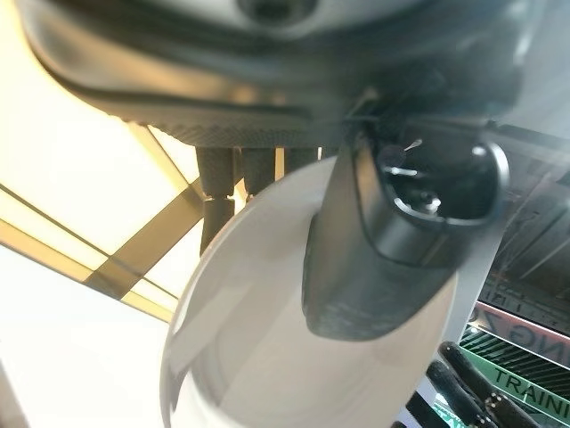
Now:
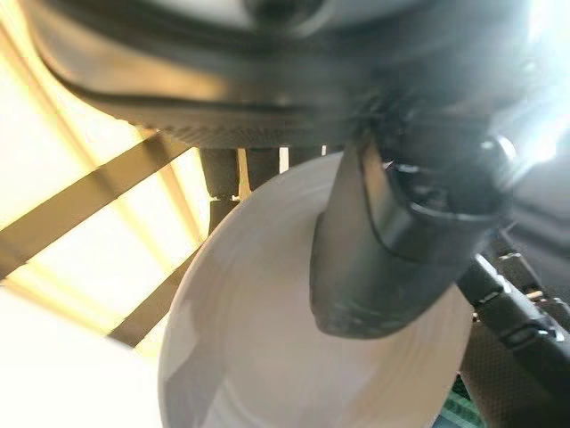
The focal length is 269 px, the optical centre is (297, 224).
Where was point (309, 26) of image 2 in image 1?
on the gripper
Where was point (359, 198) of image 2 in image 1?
moved
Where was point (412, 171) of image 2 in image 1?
moved
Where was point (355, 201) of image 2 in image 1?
moved
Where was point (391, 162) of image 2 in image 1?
moved
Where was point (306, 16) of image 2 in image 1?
on the gripper
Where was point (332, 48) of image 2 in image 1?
on the gripper
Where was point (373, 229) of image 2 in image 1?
on the gripper
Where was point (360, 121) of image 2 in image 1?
on the gripper
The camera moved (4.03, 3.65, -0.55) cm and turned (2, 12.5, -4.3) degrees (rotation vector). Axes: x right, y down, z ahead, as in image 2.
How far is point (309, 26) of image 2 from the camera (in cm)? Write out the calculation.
Match in image 1: it moves with the camera, so can't triangulate
Estimated depth ≈ 5.1 cm
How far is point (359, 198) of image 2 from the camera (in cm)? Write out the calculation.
Match in image 1: it moved, so can't triangulate
Estimated depth ≈ 6.6 cm
